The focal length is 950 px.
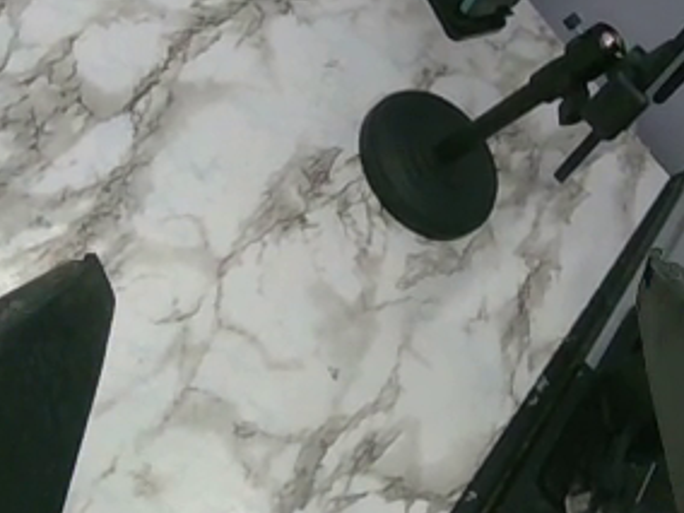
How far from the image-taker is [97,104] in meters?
0.540

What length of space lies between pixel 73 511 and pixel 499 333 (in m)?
0.306

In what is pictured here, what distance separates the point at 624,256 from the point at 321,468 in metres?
0.344

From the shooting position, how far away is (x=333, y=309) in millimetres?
578

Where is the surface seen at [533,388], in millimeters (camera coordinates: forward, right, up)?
(644, 131, -89)

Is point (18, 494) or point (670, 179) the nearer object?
point (18, 494)

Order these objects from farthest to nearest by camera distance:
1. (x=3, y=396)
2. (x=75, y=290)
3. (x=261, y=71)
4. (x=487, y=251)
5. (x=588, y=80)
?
(x=487, y=251) → (x=261, y=71) → (x=588, y=80) → (x=75, y=290) → (x=3, y=396)

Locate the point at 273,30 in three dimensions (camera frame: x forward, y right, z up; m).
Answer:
(0.634, -0.046, 0.154)

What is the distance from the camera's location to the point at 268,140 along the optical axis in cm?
59.8

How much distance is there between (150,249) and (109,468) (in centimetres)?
11.9

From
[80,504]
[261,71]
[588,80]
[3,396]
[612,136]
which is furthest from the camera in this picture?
[261,71]

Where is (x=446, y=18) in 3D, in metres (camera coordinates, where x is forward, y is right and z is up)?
(0.732, 0.083, 0.189)

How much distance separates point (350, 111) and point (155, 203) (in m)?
0.170

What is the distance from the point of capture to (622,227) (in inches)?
30.15

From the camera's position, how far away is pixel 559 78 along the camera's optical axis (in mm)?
545

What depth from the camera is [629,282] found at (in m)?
0.742

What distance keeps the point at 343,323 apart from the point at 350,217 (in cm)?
7.4

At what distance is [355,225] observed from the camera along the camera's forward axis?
0.612 metres

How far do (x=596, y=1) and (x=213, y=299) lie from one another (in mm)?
492

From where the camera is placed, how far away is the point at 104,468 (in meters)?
0.471

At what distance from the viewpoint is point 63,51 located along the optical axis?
1.771ft

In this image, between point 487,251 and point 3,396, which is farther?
point 487,251

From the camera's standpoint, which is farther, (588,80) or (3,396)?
(588,80)
